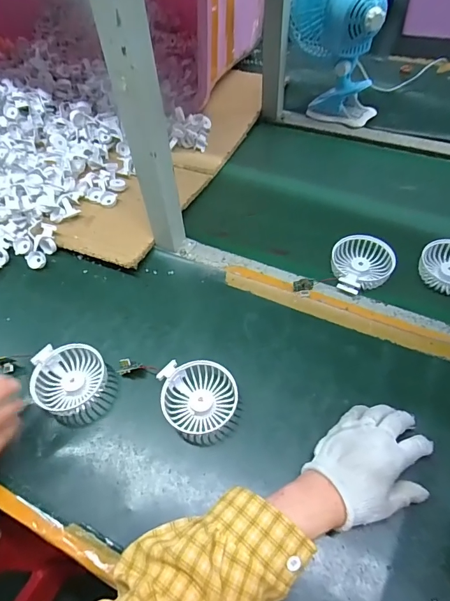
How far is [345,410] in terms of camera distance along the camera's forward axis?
0.46m

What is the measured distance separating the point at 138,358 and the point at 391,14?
256.1 cm

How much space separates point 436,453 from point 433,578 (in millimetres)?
115

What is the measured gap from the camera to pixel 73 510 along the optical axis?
1.364 ft

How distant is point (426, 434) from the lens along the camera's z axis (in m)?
0.43

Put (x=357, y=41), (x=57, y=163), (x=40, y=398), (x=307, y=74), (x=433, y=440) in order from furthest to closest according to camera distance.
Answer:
(x=307, y=74) → (x=57, y=163) → (x=357, y=41) → (x=40, y=398) → (x=433, y=440)

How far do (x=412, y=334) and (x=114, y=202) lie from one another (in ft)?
1.69

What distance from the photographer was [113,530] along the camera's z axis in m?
0.40

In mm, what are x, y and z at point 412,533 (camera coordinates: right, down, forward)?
(186, 231, 381)

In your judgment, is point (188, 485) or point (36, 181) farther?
point (36, 181)

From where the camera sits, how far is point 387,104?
781 mm

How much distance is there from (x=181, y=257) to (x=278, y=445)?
31.6 cm

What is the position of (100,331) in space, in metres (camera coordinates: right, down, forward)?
(-0.180, 0.045, 0.555)

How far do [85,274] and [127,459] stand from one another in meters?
0.30

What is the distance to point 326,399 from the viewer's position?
18.55 inches

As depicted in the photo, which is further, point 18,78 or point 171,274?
point 18,78

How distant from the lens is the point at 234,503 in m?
0.36

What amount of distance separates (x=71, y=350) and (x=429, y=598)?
46.7 centimetres

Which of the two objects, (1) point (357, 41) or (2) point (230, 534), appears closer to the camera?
(2) point (230, 534)

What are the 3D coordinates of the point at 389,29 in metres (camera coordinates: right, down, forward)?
(0.906, -1.494, 2.118)

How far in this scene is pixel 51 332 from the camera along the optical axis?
56.0 centimetres

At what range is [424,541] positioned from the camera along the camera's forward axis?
378 mm

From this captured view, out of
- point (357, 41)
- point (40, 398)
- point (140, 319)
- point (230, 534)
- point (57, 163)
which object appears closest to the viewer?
point (230, 534)
